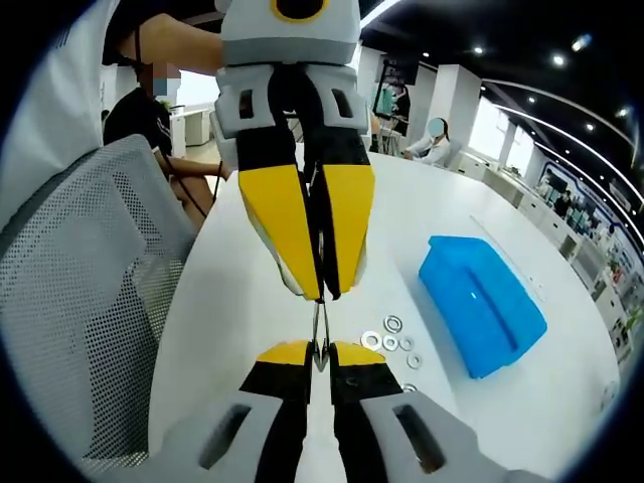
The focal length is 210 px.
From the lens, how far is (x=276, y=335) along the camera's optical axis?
0.162m

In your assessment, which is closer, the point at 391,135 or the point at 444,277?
the point at 444,277

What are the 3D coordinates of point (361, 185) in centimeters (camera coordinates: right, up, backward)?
(1.4, 2.2, -7.5)

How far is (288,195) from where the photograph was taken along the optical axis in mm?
68

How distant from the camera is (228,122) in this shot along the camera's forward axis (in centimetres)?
7.1

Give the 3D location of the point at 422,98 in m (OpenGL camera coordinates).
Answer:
(2.132, 3.190, -3.398)

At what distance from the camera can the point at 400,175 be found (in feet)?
1.879

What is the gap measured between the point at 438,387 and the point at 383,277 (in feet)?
0.452

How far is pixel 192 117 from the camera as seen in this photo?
2834mm

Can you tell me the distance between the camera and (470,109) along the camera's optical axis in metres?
2.821

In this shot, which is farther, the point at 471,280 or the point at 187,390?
the point at 471,280

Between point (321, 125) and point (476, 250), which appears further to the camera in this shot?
point (476, 250)

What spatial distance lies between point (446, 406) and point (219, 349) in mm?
196

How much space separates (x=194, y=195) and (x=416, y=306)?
29.20 inches

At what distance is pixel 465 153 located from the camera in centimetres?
285.3

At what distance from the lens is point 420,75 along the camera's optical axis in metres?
3.100

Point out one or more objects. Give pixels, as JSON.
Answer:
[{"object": "thin metal tweezers", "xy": [318, 325]}, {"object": "small silver ring washers", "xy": [392, 323]}]

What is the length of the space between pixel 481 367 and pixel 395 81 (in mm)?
2143
